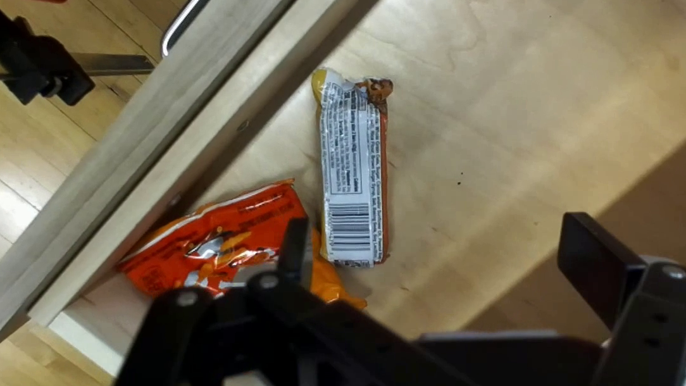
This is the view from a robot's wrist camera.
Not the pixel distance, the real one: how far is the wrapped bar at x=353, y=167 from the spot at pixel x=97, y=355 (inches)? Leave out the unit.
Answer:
7
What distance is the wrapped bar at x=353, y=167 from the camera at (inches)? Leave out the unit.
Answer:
11
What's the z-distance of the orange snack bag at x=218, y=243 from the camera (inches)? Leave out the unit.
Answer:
11
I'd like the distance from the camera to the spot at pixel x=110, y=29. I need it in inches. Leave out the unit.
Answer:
39
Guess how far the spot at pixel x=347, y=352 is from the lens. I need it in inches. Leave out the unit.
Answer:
3
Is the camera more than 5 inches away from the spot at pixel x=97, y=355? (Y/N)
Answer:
Y
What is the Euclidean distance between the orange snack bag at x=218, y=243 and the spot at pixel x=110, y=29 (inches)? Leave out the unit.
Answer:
36
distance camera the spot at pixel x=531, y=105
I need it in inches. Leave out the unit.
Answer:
11
